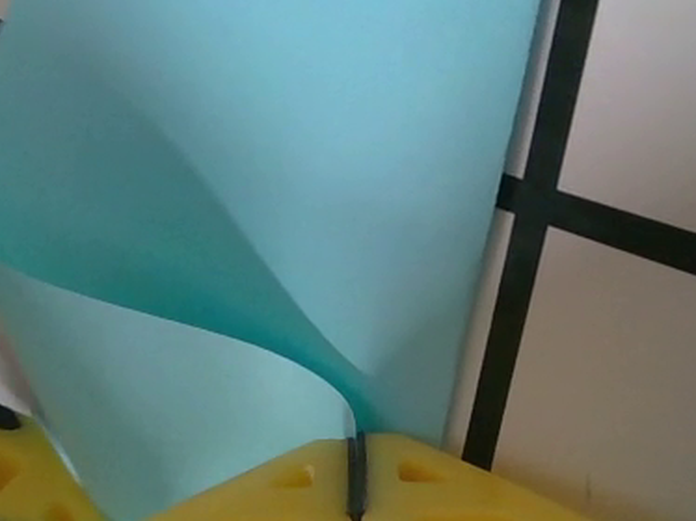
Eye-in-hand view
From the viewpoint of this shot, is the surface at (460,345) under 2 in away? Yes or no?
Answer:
no
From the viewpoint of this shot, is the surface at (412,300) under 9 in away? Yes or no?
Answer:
yes
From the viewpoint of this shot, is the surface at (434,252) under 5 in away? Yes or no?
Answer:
yes
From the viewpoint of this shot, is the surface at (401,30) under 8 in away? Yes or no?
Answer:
yes
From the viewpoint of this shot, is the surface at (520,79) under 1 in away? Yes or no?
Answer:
no
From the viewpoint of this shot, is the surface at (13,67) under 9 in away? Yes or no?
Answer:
yes
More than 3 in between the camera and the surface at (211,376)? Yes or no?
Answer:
yes
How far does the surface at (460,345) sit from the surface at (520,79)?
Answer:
approximately 1.3 in
